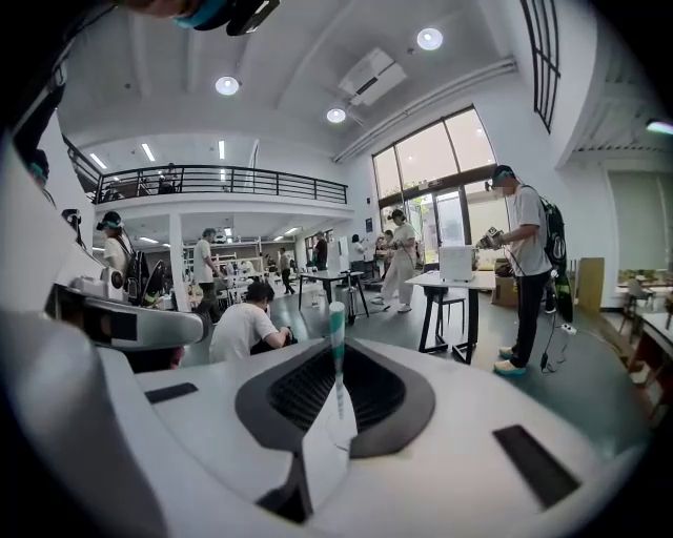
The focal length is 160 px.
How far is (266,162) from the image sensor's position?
3457 millimetres

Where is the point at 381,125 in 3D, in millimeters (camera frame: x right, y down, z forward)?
(928, -3288, 3043)

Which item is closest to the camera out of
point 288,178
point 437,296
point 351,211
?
point 437,296

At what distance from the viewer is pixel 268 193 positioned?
3497 millimetres

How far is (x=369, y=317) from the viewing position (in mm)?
2334

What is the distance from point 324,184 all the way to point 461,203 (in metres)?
3.47

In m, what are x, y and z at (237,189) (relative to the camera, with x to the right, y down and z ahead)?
(-2.553, -1.767, 3.230)

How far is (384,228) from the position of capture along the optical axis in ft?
13.64

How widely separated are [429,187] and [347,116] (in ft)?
9.50

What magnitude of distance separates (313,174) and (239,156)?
88.62 inches

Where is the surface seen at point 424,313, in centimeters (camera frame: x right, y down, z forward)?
(121.8, 76.5, 214.6)

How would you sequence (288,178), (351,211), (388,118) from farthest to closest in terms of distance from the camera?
1. (351,211)
2. (288,178)
3. (388,118)

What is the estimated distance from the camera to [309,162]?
4.00 m

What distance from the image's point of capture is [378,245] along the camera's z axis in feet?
12.80

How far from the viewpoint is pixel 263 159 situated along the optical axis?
11.175 feet

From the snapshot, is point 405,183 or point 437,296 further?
point 405,183

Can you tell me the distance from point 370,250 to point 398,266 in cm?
205.1

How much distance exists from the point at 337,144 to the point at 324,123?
0.77 metres

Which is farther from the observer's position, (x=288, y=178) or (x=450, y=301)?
(x=288, y=178)

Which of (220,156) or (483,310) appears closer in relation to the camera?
(483,310)

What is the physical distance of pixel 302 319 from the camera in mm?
2484

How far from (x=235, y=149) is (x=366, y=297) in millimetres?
5087

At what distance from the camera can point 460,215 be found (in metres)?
2.76
